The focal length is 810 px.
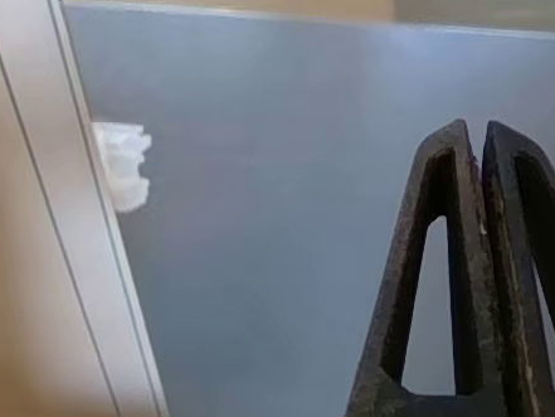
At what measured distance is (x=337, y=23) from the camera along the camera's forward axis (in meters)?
0.504

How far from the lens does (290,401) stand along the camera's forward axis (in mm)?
842

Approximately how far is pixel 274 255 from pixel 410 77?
21.2 centimetres

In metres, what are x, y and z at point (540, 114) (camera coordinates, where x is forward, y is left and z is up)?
(0.532, -0.180, 0.064)

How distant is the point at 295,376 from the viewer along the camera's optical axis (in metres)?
0.807

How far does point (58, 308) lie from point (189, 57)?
0.468 meters

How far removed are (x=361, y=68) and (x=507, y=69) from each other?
0.096 metres

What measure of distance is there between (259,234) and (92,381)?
46.2cm

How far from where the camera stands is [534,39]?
49.2 centimetres

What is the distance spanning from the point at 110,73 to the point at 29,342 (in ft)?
1.667

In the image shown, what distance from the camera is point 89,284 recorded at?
34.75 inches

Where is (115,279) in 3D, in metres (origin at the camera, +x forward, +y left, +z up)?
(0.872, 0.161, -0.071)

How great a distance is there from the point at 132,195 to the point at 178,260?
0.078 meters

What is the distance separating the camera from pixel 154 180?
0.630m

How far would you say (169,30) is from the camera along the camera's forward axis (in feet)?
1.724

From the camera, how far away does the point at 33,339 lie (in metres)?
0.971

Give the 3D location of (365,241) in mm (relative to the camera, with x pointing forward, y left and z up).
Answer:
(647, -72, -26)

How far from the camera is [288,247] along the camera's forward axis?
2.183ft
